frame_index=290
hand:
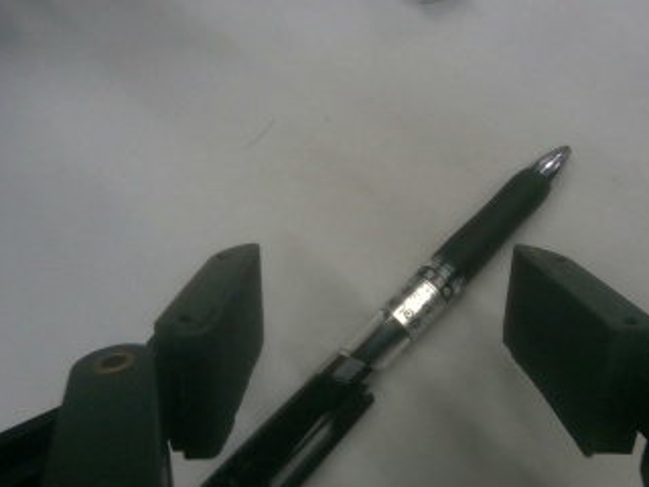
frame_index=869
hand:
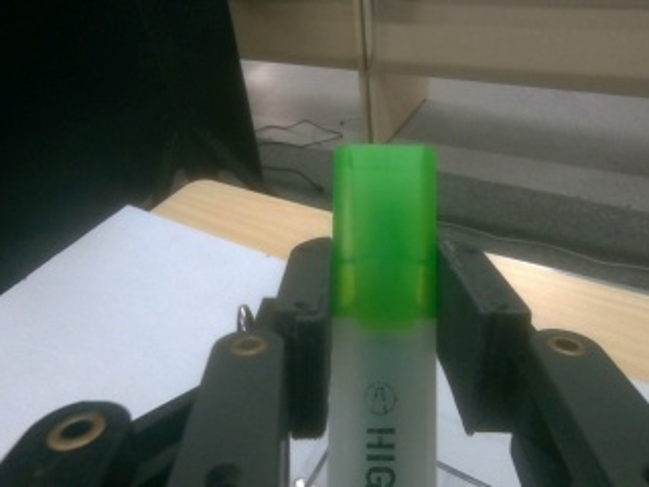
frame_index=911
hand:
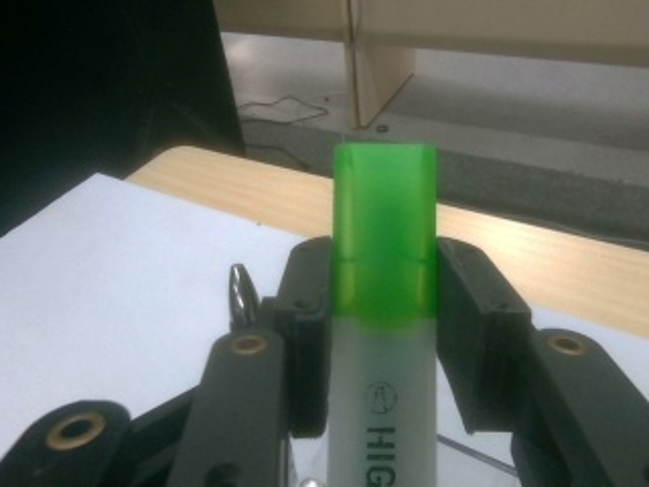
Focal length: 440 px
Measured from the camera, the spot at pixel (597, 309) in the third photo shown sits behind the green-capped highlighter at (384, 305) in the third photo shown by 20.3 centimeters.
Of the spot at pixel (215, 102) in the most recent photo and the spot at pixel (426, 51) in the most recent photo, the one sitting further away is the spot at pixel (426, 51) in the most recent photo.
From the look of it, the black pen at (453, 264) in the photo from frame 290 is 11.4 centimeters from the camera.
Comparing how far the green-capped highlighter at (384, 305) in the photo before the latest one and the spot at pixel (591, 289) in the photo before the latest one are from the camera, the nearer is the green-capped highlighter at (384, 305) in the photo before the latest one.
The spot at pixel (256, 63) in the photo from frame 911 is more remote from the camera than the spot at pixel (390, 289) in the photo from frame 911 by 230.6 centimeters.
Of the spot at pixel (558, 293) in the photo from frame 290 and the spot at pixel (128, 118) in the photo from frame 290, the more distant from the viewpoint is the spot at pixel (128, 118) in the photo from frame 290.
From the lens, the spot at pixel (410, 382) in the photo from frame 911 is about 8.0 centimeters away.
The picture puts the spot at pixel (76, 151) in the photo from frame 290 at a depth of 15.3 centimeters.
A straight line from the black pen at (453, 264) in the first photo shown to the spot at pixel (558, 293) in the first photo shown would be 3.9 centimeters long.
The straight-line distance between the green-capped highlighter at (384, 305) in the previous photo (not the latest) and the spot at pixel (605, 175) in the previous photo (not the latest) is 176.5 centimeters.
